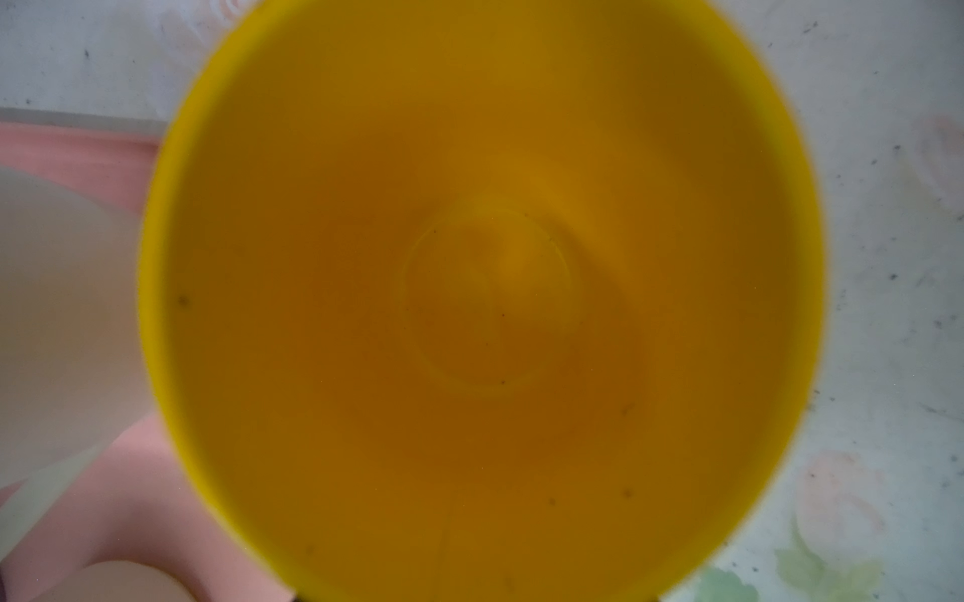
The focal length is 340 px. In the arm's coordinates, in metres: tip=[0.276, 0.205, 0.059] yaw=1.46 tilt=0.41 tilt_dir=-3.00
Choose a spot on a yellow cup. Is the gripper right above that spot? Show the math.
Yellow cup: at (480, 287)
Going straight down, the gripper lands at: (481, 437)
Error right in the image ≈ 0.001 m
Error up in the image ≈ 0.060 m
Image right, in the arm's axes = (cos(yaw), sin(yaw)) = (cos(1.46), sin(1.46)) = (0.111, 0.994)
Image up, in the arm's axes = (-sin(yaw), cos(yaw)) = (-0.994, 0.111)
Move = error right × image right + error up × image up = 0.001 × (0.111, 0.994) + 0.060 × (-0.994, 0.111) = (-0.060, 0.008) m
Goal = tip + move = (0.276, 0.205) + (-0.060, 0.008) = (0.216, 0.213) m
Length of the move = √((-0.060)² + 0.008²) = 0.061 m
Lined up (within 0.02 m)? 0.061 ≥ 0.02, so no
